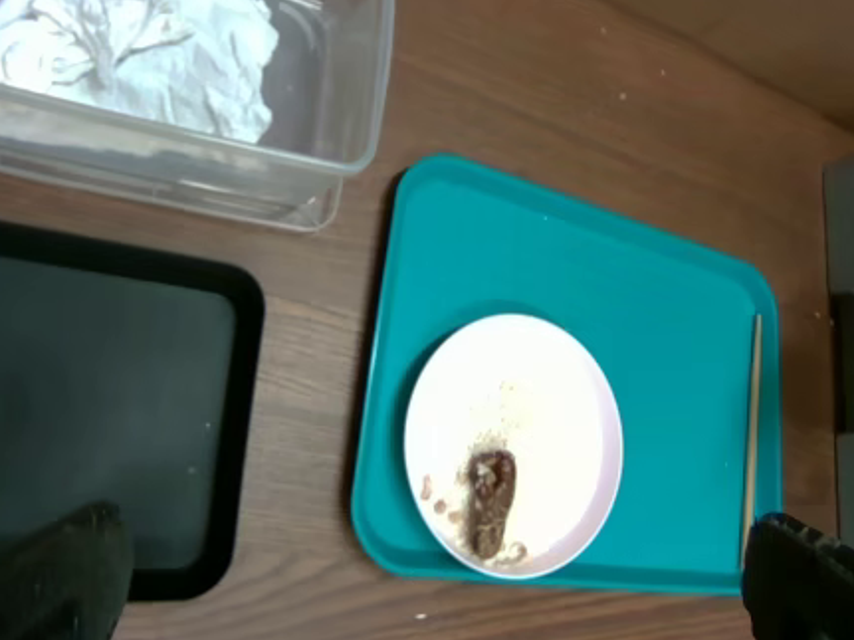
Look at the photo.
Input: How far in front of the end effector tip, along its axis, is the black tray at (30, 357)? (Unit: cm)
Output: 23.6 cm
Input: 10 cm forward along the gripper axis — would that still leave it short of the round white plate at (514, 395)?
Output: Yep
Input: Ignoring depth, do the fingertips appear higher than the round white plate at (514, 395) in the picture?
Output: Nope
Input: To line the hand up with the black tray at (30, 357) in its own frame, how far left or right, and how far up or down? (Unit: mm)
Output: Left: 228 mm and down: 109 mm
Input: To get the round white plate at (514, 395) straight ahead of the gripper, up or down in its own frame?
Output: Down
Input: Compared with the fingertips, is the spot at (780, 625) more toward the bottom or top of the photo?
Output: Bottom
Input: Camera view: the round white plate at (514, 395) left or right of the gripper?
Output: Right
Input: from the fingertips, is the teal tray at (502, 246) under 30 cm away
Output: Nope
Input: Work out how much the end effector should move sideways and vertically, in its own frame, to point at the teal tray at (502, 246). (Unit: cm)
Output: Right: 4.9 cm and down: 10.9 cm
